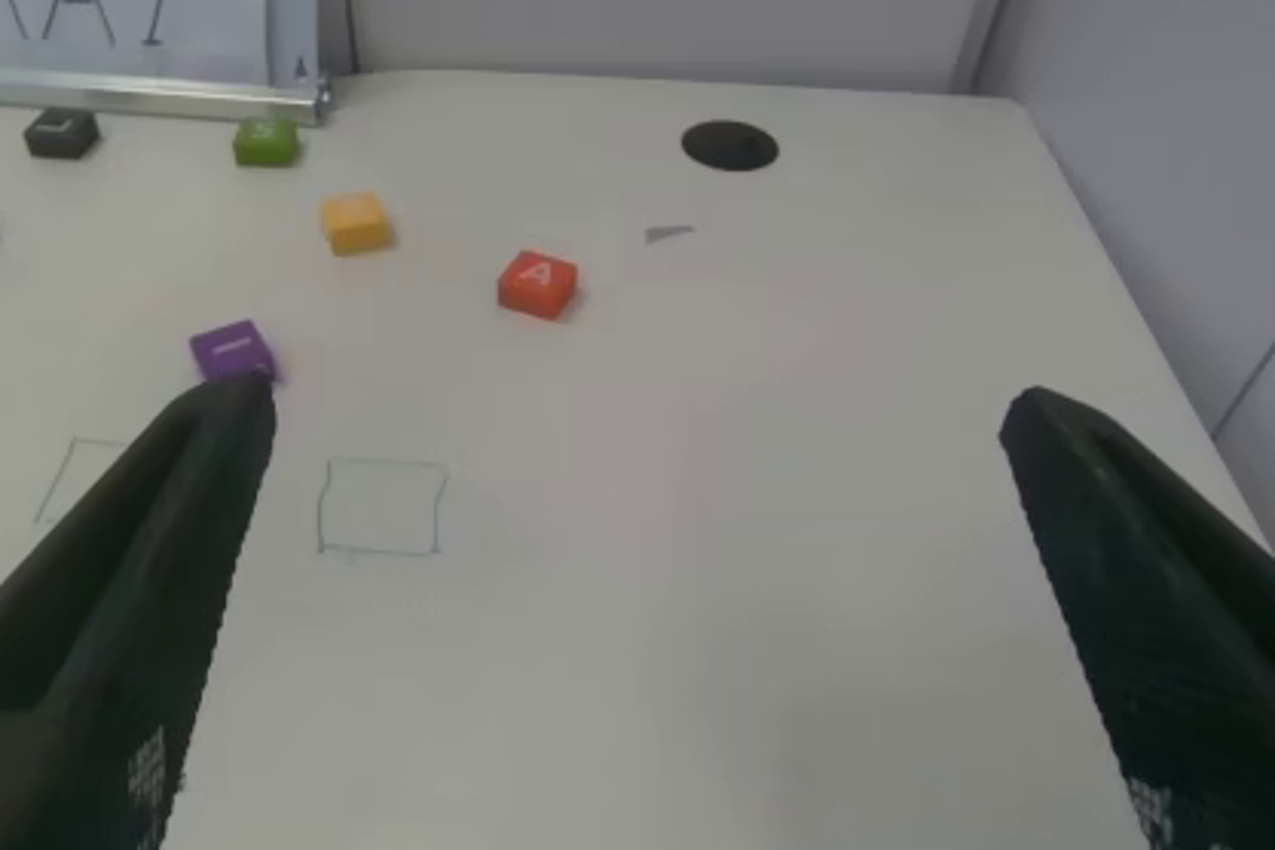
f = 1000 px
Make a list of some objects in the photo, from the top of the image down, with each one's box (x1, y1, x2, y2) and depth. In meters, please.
black letter block: [24, 107, 101, 159], 0.563 m
green letter block: [232, 119, 300, 165], 0.563 m
yellow letter block: [321, 193, 394, 257], 0.508 m
red letter block: [498, 251, 578, 321], 0.482 m
purple letter block: [190, 321, 278, 382], 0.443 m

